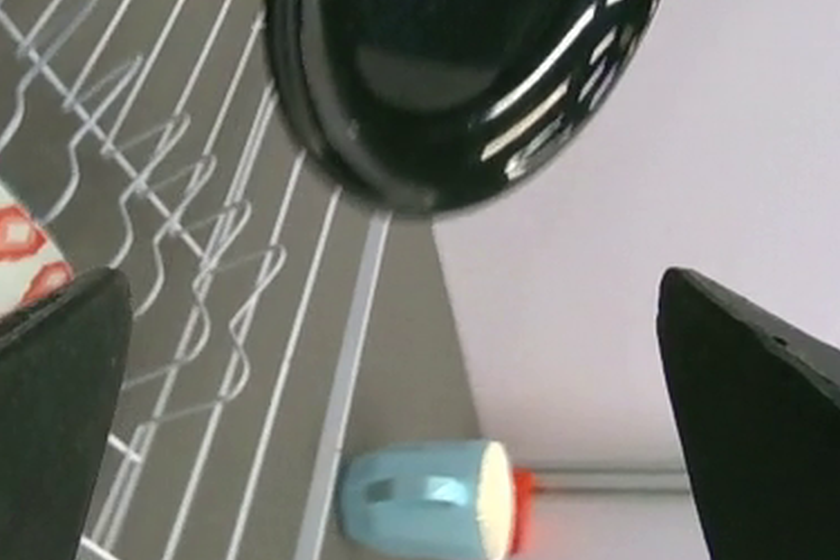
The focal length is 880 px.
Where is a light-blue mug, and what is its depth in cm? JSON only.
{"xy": [422, 500], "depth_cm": 59.7}
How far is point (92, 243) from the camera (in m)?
0.419
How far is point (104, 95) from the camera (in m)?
0.440
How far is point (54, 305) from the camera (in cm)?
11.8
